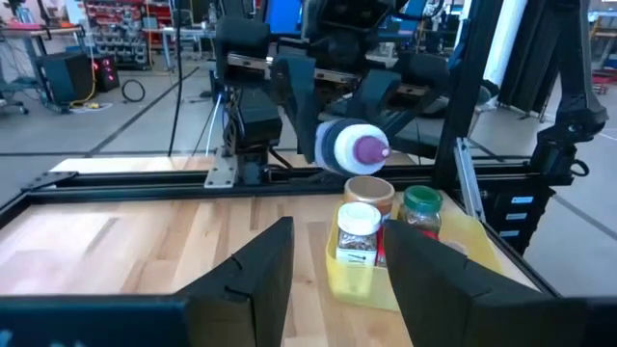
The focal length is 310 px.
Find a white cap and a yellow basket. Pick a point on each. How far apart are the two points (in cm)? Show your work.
White cap: at (359, 215), depth ~ 32.6 cm
Yellow basket: at (361, 287), depth ~ 34.1 cm
Difference in the image plane ~ 8.1 cm
Depth difference = 34.1 - 32.6 = 1.5 cm
Distance = sqrt(difference in the image plane**2 + depth difference**2) = sqrt(8.1**2 + 1.5**2) = 8.2 cm
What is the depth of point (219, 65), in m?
0.243
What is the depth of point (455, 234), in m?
0.398
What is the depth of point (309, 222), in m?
0.495
